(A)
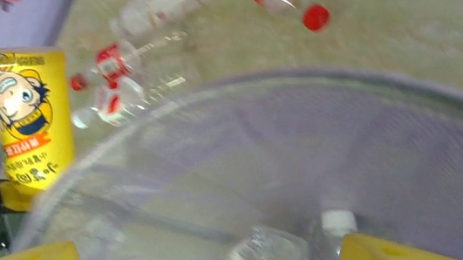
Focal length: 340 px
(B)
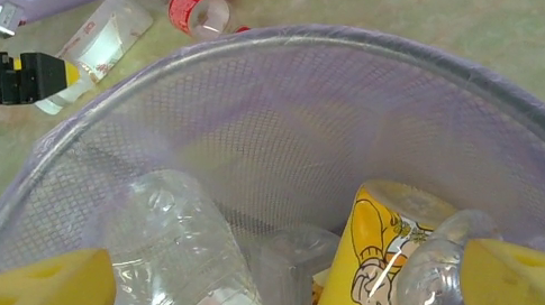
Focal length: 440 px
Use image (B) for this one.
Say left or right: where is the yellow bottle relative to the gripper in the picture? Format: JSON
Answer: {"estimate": "right"}
